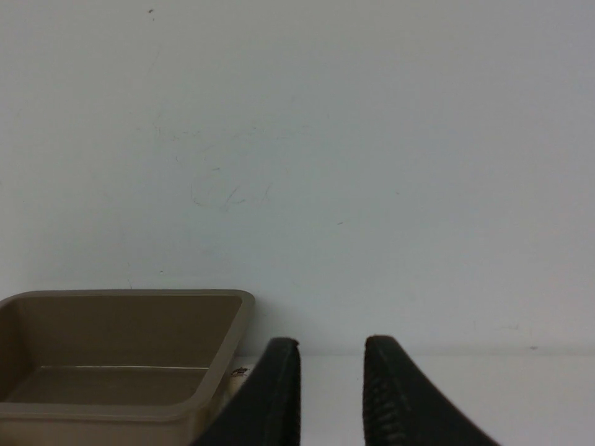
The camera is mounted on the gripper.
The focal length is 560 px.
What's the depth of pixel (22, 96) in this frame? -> 62.5 cm.
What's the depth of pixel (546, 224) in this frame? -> 61.3 cm.
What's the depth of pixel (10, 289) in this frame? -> 71.4 cm.
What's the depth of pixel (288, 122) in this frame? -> 60.4 cm.
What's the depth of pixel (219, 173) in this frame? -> 63.3 cm.
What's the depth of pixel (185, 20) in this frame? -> 57.8 cm.
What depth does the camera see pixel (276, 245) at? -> 65.7 cm.
